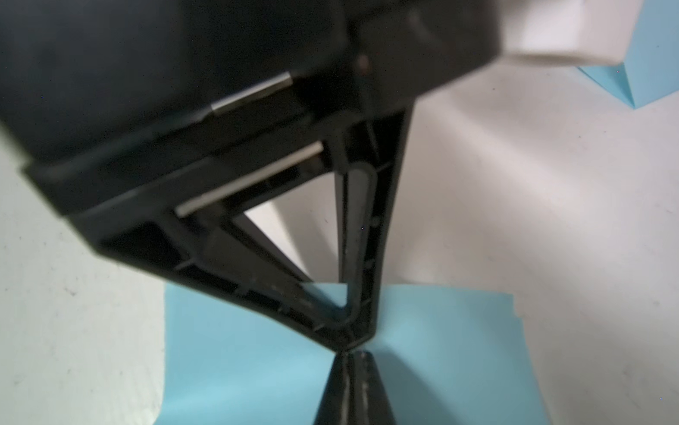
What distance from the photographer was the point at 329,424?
68 millimetres

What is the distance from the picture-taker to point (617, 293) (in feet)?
0.357

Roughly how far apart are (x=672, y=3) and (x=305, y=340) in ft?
0.839

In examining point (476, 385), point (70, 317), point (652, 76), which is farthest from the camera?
point (652, 76)

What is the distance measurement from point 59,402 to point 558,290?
183 mm

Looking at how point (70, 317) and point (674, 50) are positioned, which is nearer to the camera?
point (70, 317)

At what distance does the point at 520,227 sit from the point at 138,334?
159mm

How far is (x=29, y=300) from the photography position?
0.122 m

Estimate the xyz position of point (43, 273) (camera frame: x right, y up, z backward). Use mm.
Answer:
(-125, -24, -127)

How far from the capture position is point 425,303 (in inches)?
4.37

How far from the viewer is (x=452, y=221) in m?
0.128

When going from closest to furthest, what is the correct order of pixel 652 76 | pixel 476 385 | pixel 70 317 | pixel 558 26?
1. pixel 558 26
2. pixel 476 385
3. pixel 70 317
4. pixel 652 76

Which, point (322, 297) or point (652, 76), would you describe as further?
point (652, 76)

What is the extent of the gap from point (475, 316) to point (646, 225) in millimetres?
89

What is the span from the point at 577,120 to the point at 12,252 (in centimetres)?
28.4

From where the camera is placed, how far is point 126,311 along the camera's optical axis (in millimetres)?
117

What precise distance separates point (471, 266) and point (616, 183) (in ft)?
0.280

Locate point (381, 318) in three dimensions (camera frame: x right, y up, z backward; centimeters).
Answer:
(1.6, -3.7, -10.9)

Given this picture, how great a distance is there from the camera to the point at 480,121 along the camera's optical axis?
0.517ft

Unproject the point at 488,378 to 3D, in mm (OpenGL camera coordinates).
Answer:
(50, -52, -98)

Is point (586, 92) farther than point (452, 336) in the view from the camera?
Yes

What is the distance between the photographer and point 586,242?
120 millimetres

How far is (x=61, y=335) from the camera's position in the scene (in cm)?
11.4
